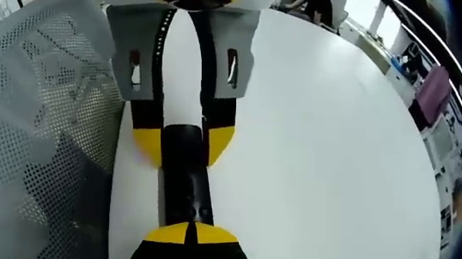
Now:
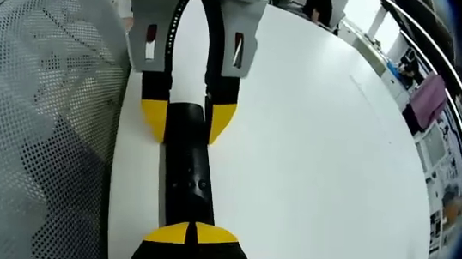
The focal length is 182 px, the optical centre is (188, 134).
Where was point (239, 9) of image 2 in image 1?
[230, 22]
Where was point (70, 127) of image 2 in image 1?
[74, 144]
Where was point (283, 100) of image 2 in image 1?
[286, 109]
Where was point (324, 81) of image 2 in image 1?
[328, 85]
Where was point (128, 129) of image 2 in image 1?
[127, 145]
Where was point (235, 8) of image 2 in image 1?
[226, 20]
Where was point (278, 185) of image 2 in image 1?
[281, 198]
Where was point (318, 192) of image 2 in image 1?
[322, 203]
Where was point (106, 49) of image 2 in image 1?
[104, 64]
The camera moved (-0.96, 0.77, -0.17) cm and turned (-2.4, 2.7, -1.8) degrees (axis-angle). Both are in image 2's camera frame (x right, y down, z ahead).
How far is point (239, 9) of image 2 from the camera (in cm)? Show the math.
In image 1: (230, 22)
Lens distortion: too large to triangulate
Estimated depth ≈ 10.4 cm
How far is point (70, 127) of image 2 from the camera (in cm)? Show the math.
In image 1: (74, 144)
Lens distortion: too large to triangulate
Estimated depth ≈ 15.1 cm
